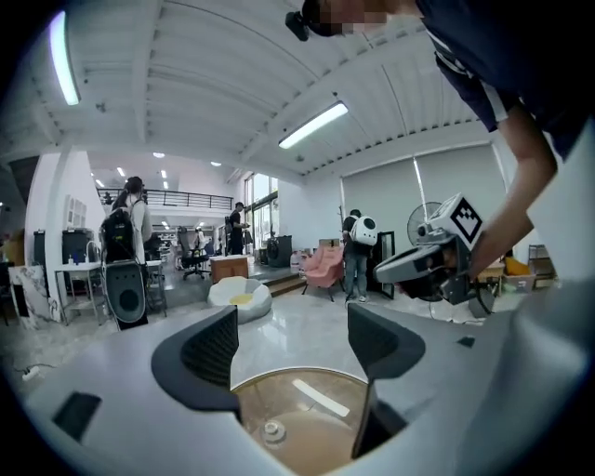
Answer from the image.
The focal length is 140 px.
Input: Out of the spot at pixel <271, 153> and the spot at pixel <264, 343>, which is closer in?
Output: the spot at pixel <264, 343>
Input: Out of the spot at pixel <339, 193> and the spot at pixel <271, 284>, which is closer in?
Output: the spot at pixel <271, 284>
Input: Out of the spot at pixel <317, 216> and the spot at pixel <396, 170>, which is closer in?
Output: the spot at pixel <396, 170>
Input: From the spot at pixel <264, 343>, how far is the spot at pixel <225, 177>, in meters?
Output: ~7.05 m
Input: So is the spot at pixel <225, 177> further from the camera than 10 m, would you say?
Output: no
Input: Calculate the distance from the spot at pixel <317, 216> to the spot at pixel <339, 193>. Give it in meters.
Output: ~0.87 m
